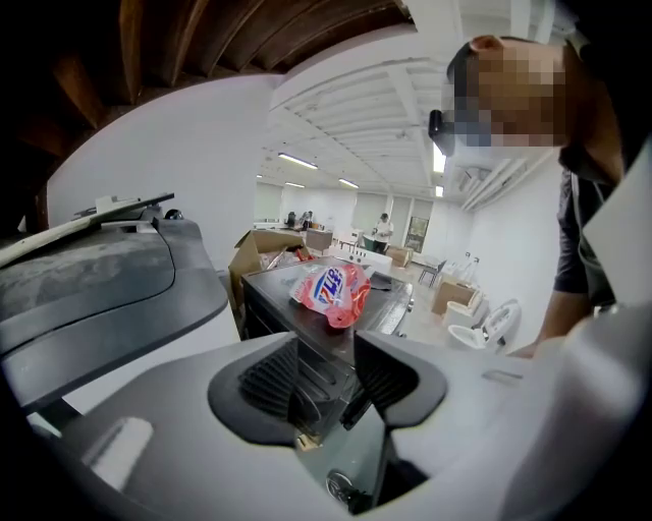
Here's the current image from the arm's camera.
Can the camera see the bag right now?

yep

